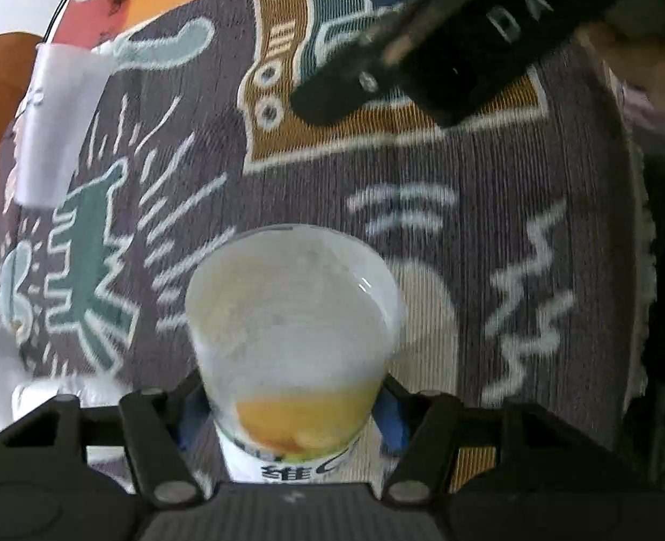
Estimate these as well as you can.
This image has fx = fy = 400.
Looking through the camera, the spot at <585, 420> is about 16 cm away.
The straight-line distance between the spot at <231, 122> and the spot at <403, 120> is 11 cm.
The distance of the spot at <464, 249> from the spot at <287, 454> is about 13 cm.
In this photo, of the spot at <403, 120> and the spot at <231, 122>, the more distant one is the spot at <231, 122>.
